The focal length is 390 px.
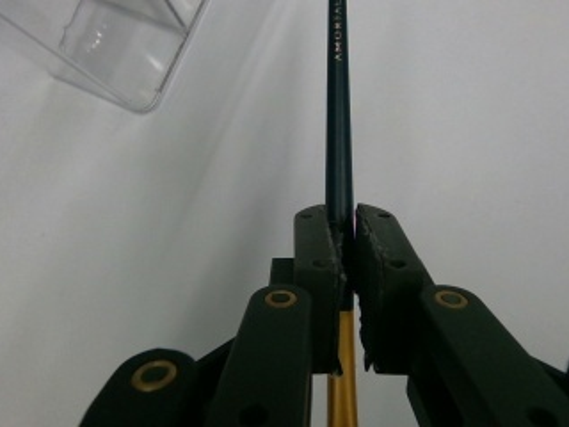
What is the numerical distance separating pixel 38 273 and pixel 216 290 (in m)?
0.08

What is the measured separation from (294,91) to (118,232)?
0.10 m

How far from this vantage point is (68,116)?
18.7 centimetres

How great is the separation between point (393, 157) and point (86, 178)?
0.460ft

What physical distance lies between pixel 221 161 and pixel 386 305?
120 millimetres

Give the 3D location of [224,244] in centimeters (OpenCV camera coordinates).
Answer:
(-2.6, 1.4, 17.2)

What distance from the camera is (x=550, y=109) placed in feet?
0.53

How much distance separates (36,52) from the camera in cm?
19.0

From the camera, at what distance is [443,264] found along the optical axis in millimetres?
160

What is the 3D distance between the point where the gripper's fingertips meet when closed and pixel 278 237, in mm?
60

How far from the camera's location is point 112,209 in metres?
0.18

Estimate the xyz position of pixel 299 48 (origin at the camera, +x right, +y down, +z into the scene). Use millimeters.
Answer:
(7, -76, 177)

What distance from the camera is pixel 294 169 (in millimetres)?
172

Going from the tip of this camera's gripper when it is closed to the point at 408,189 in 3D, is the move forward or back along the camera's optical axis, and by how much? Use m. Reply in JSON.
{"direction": "forward", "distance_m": 0.052}

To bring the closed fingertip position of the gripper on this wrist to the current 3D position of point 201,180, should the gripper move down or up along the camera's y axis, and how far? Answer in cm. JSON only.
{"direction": "up", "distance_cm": 2.2}

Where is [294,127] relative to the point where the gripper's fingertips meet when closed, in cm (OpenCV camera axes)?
(-1.2, -4.6, 6.1)

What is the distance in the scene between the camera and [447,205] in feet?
0.53

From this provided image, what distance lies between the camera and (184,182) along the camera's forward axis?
17.7 cm

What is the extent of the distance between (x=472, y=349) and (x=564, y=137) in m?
0.15

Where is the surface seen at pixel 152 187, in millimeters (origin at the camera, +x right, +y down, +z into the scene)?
(-60, -12, 179)

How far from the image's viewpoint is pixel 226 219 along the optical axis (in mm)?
173
